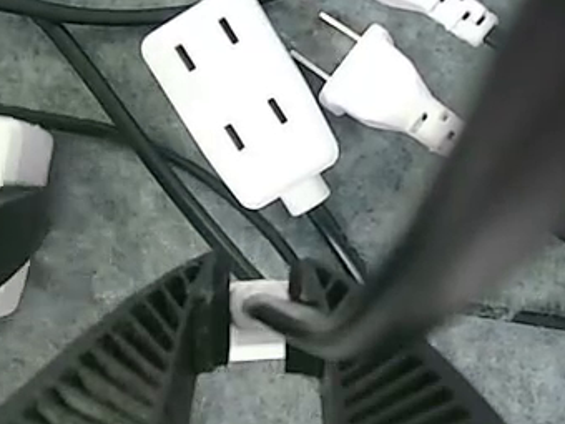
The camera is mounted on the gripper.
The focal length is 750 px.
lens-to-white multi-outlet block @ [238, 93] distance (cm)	17.6
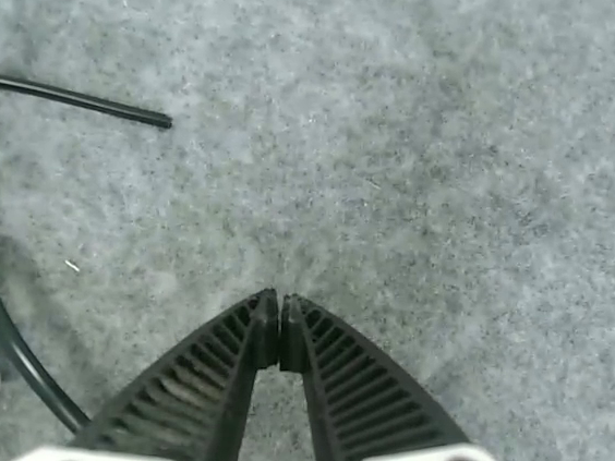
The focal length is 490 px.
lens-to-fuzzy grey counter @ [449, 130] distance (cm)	16.1
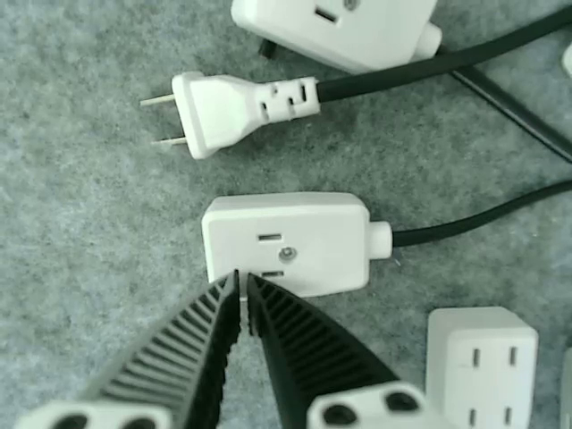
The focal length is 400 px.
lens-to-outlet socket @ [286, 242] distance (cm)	11.9
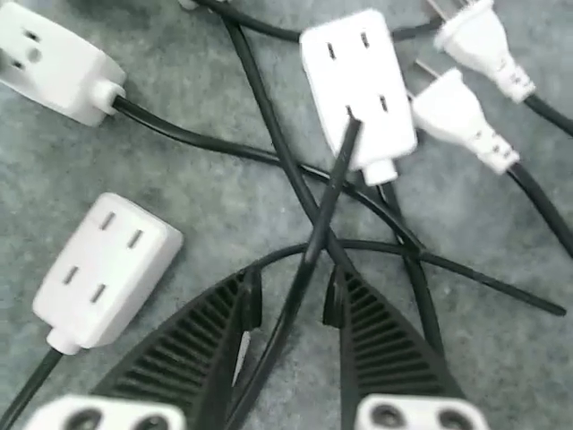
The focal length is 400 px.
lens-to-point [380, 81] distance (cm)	13.8
